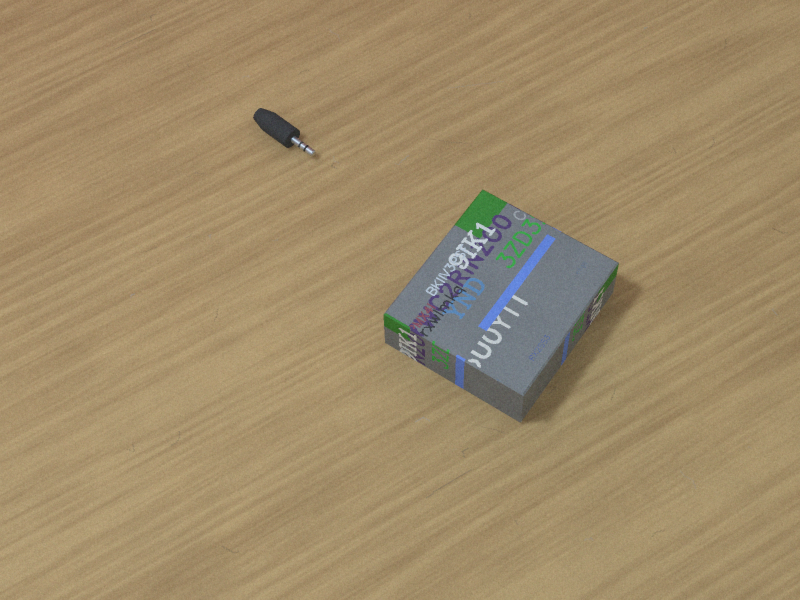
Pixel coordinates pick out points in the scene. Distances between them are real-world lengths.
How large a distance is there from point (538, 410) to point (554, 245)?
2.87 inches

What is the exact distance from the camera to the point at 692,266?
684mm

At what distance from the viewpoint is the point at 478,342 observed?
0.64 m

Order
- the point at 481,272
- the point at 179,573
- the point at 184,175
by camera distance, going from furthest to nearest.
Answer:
1. the point at 184,175
2. the point at 481,272
3. the point at 179,573

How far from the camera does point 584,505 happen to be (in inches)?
24.62

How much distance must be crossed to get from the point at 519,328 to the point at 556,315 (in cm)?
1.7

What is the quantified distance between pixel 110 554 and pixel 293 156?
0.21m

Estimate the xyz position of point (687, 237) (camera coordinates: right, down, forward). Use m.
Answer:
(0.132, -0.029, 0.692)

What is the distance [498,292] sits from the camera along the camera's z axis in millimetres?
648

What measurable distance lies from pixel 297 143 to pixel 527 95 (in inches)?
4.56

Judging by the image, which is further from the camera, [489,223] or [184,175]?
[184,175]

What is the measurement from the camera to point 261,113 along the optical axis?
722 mm

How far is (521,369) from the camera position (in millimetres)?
629

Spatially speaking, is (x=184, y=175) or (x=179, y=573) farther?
(x=184, y=175)

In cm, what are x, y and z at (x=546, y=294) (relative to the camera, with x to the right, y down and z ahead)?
(6.3, -0.2, 64.7)

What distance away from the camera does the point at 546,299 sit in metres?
0.65

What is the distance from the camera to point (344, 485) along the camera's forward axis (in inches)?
24.89
